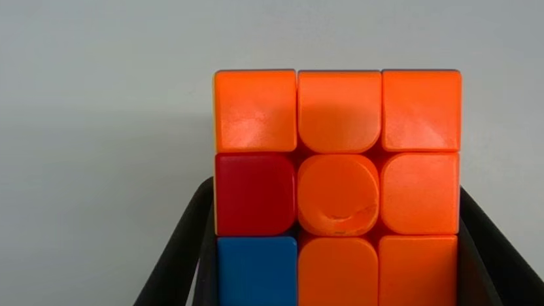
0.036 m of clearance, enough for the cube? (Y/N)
Y
